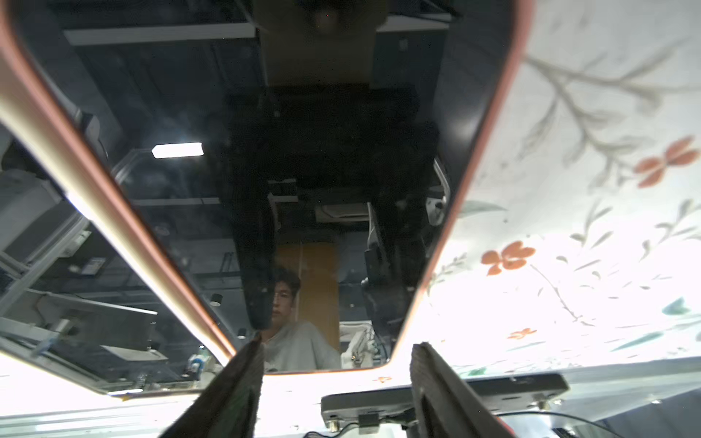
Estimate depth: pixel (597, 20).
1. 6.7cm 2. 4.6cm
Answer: 2.
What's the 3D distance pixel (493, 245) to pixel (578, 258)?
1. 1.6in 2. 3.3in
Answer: 1.
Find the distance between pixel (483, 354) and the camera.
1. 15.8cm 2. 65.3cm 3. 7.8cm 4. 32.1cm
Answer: 1.
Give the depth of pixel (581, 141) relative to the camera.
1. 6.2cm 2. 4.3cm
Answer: 1.
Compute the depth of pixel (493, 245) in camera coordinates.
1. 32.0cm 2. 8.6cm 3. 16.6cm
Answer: 2.
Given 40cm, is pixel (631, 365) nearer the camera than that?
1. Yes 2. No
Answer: 1.
